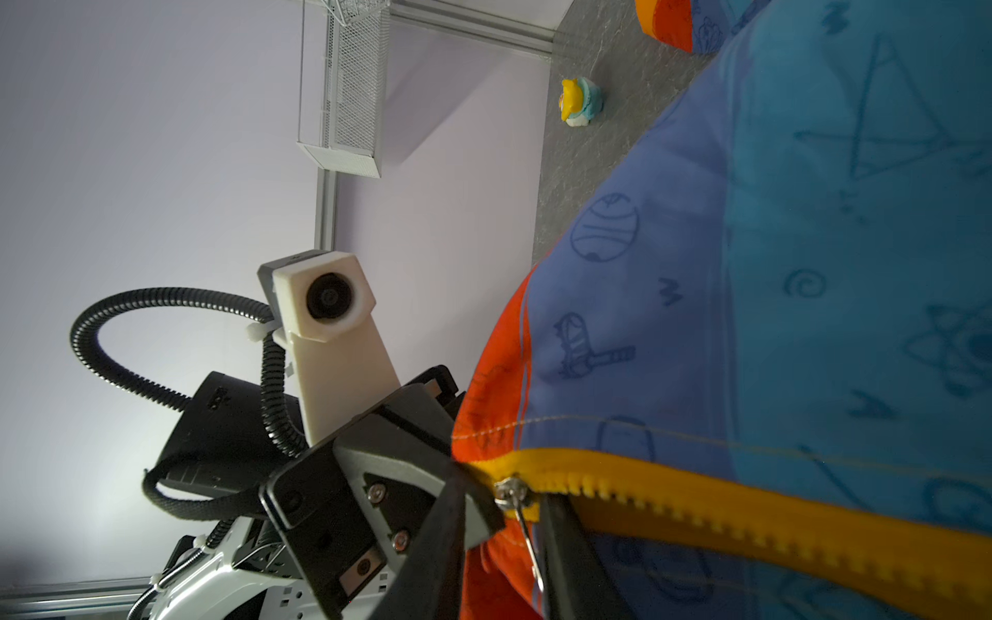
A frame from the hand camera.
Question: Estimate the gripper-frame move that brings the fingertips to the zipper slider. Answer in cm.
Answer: 0.5 cm right, 1.0 cm up, 0.7 cm back.

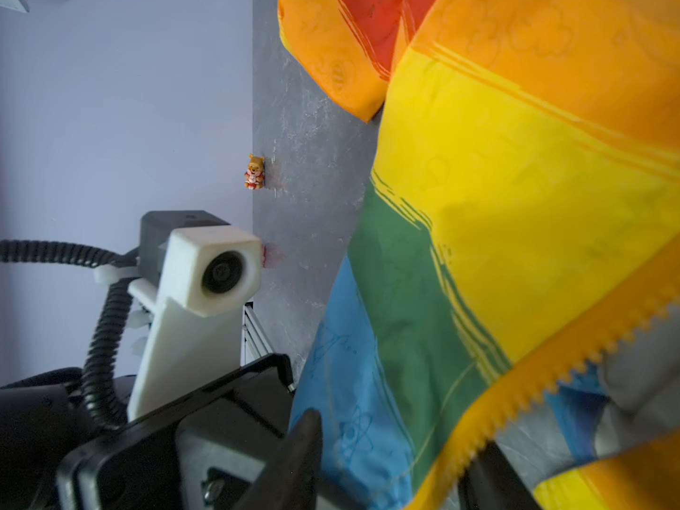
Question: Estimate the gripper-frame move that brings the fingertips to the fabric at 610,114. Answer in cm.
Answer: 5.3 cm right, 8.0 cm up, 1.5 cm forward.

